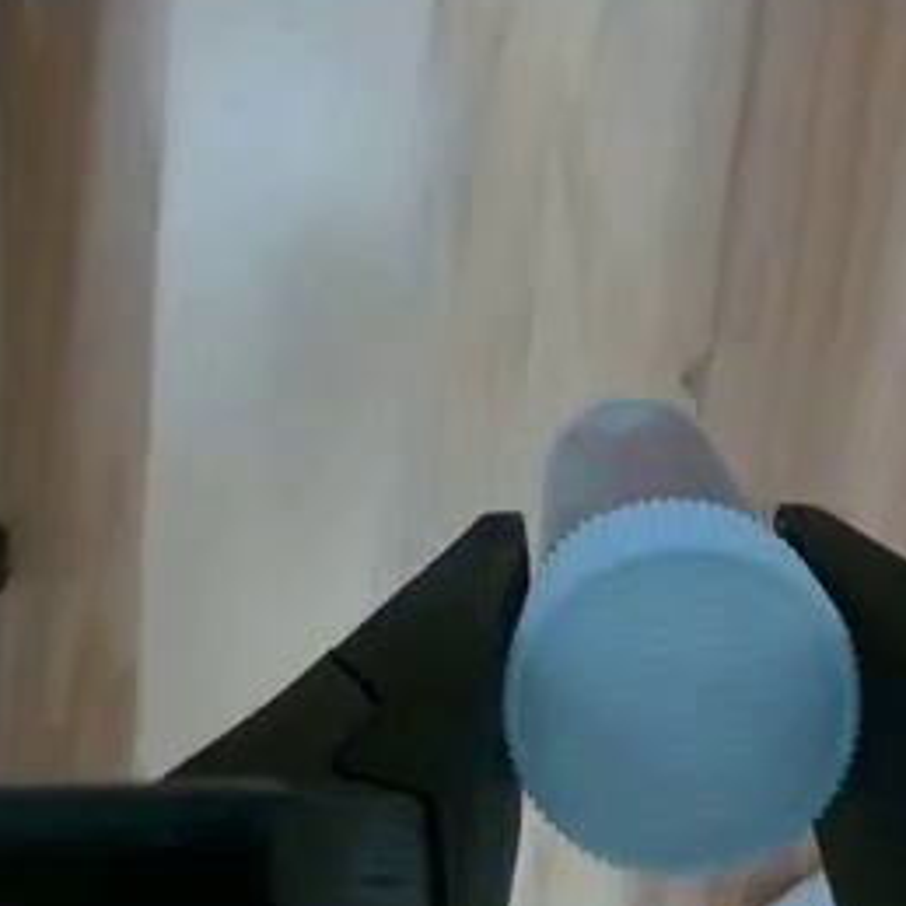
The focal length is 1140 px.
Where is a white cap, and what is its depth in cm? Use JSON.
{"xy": [676, 690], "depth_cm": 7.6}
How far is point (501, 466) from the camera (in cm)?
20.9
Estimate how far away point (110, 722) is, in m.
0.217
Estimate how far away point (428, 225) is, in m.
0.201
